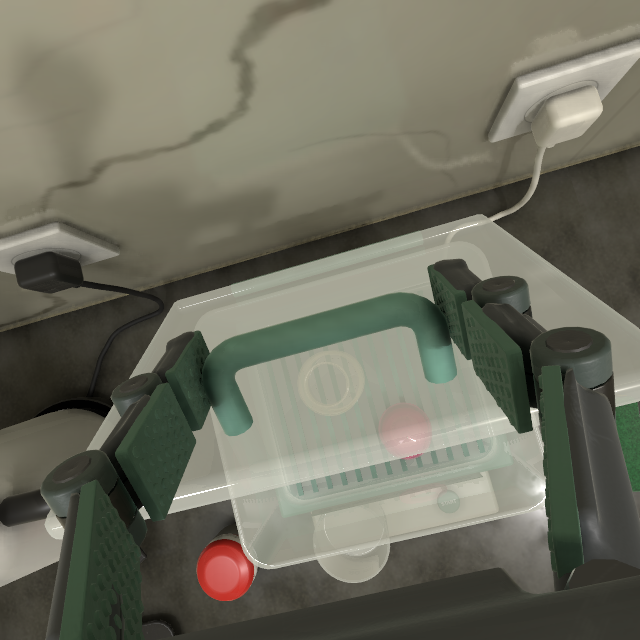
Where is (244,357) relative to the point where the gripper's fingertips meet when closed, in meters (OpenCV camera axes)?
(-0.026, 0.004, -0.006)

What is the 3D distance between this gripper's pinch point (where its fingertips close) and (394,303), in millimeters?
31

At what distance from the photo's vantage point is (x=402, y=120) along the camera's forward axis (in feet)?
1.088

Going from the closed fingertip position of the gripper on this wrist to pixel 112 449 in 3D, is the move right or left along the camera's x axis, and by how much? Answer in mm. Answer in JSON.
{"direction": "left", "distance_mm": 55}

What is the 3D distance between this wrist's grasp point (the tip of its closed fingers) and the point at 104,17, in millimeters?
153

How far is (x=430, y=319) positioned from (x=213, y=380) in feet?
0.258

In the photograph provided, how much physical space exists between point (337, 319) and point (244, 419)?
5.4 cm

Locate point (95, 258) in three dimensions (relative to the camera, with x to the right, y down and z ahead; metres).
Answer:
(-0.197, -0.054, 0.415)

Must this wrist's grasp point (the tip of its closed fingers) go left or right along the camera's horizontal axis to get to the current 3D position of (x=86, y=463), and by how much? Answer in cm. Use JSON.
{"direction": "left", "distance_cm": 5.7}

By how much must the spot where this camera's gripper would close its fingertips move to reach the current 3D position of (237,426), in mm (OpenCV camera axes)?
(-31, 31, 8)

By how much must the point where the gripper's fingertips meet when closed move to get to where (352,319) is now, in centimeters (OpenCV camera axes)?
(1.1, -0.9, -1.0)

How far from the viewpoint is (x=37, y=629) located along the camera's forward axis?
57.2cm

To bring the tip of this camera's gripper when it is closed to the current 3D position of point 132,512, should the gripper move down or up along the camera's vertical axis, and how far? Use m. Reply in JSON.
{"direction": "down", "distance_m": 0.040}

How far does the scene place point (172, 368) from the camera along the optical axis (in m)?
0.158

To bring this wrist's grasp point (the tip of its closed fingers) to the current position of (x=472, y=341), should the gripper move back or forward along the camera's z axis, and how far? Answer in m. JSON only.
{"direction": "back", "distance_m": 0.031}

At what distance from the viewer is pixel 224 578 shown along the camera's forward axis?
48.7 centimetres

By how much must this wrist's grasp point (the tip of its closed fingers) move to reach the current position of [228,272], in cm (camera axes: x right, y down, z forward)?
(-11.1, -6.6, 40.6)

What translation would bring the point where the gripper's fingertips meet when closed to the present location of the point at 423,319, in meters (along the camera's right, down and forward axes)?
(0.035, -0.009, -0.011)

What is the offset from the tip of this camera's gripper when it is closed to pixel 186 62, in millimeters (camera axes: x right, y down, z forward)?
(-62, -129, 51)
